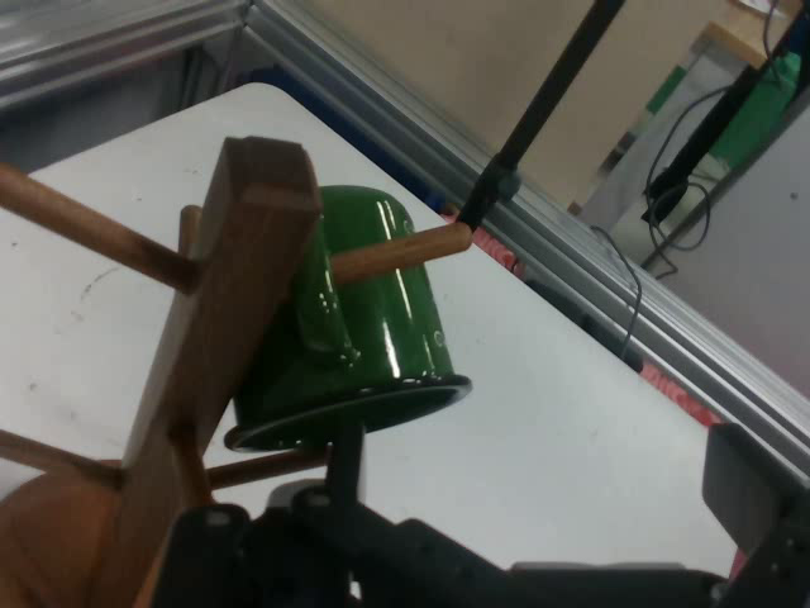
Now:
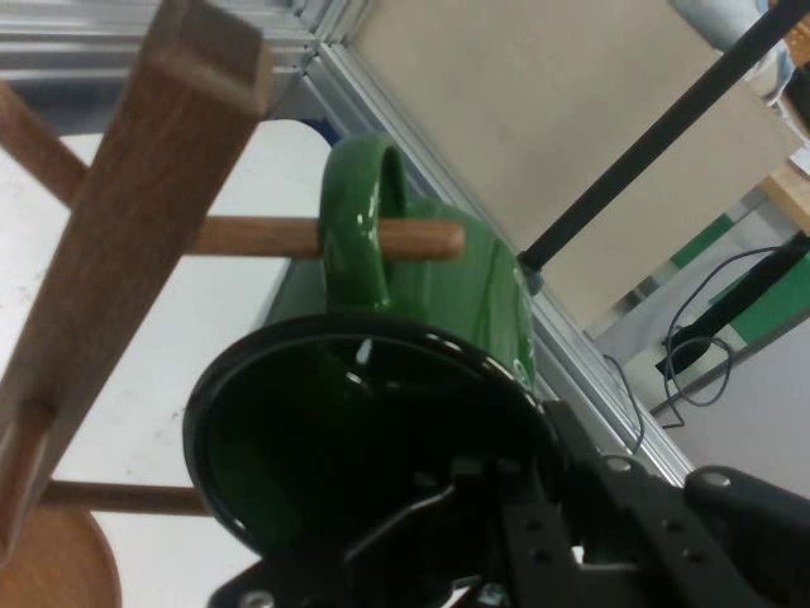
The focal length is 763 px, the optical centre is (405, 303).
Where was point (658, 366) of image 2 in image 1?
[644, 218]
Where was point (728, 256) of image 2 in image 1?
[688, 103]
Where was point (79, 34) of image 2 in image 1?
[31, 53]
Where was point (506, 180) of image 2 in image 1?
[464, 84]
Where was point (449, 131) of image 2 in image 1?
[398, 48]
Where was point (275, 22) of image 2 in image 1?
out of view
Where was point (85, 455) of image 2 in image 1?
hidden
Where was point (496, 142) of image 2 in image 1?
[446, 49]
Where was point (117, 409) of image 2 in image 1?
hidden
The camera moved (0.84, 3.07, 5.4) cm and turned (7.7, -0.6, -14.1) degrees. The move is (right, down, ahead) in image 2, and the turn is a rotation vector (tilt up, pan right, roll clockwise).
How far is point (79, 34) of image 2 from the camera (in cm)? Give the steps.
Same point in image 1: (31, 53)
Lens distortion: small
With the camera's turn undone = (31, 53) rotated by (-7.7, 0.6, 14.1) degrees = (112, 85)
Parallax in y = 85 - 34 = 51 px
Pixels from centre = 85 - 303 = -218 px
Depth = (focal length * move down - pixels from centre * move ahead) / parallax = (763 * 3.07 - (-218) * 5.4) / 51 = (2342.41 - (-1177.2)) / 51 = 3519.61 / 51 = 69.0 cm
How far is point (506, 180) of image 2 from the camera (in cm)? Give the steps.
Same point in image 1: (464, 84)
Lens distortion: small
With the camera's turn undone = (464, 84) rotated by (-7.7, 0.6, 14.1) degrees = (508, 211)
Parallax in y = 211 - 180 = 31 px
Pixels from centre = 211 - 303 = -92 px
Depth = (focal length * move down - pixels from centre * move ahead) / parallax = (763 * 3.07 - (-92) * 5.4) / 31 = (2342.41 - (-496.8)) / 31 = 2839.21 / 31 = 91.6 cm
